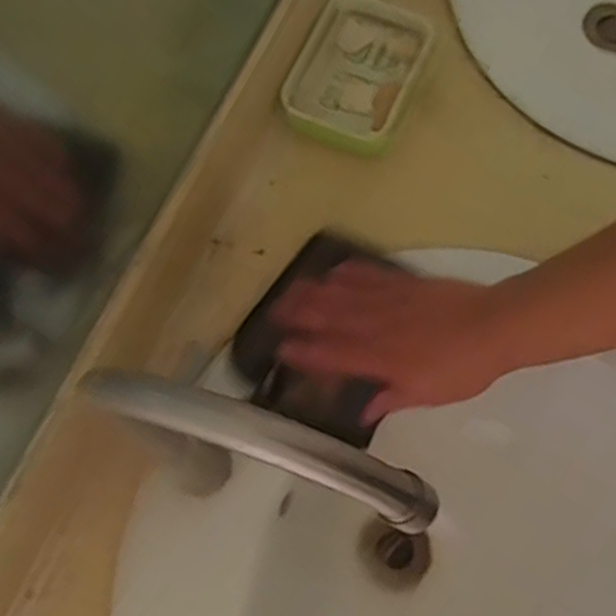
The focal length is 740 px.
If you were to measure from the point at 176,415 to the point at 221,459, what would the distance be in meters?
0.286

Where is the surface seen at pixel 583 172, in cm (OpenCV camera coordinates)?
(23.1, -11.3, 61.1)

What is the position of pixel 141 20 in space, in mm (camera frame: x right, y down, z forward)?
(-145, -253, 669)

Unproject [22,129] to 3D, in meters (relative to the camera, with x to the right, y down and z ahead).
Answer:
(-0.229, -0.144, 0.617)

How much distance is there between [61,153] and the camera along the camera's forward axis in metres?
0.618

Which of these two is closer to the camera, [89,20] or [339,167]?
[339,167]

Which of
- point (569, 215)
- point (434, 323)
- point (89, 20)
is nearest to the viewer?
point (434, 323)

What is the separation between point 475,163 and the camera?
24.38 inches

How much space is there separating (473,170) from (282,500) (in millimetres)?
310

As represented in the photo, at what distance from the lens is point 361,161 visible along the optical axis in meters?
0.618

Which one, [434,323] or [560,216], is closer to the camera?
[434,323]

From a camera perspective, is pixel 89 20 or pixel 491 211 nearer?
pixel 491 211

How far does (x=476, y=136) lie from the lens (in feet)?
2.053

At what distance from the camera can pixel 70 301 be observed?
574mm

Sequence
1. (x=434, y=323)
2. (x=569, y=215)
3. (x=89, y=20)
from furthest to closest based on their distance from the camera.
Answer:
(x=89, y=20) → (x=569, y=215) → (x=434, y=323)

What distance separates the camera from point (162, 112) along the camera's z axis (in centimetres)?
64.0

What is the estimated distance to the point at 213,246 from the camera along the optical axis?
61.0 cm

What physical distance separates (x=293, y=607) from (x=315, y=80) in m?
0.431

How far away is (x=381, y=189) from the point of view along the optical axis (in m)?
0.616

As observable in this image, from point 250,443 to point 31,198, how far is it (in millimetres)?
419

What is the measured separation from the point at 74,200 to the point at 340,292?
23.1cm

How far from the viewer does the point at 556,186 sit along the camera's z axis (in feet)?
2.002

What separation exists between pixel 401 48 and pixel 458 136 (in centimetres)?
9.3
